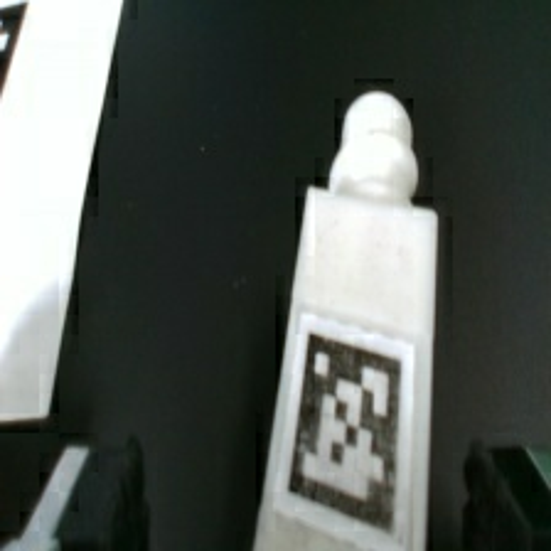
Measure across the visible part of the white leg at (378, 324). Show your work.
True span ≈ 3.2 cm
Edge pixels: (290, 321), (435, 326)
Span in the image = √((435 - 290)² + (326 - 321)²) = 145 px
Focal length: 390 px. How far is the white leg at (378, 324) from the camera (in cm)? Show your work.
Depth = focal length · true span / span in the image = 390 · 3.2 / 145 = 8.6 cm
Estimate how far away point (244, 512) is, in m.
0.108
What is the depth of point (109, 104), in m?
0.166
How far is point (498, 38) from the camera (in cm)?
15.4
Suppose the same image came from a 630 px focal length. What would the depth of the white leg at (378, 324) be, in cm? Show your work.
Depth = focal length · true span / span in the image = 630 · 3.2 / 145 = 13.9 cm
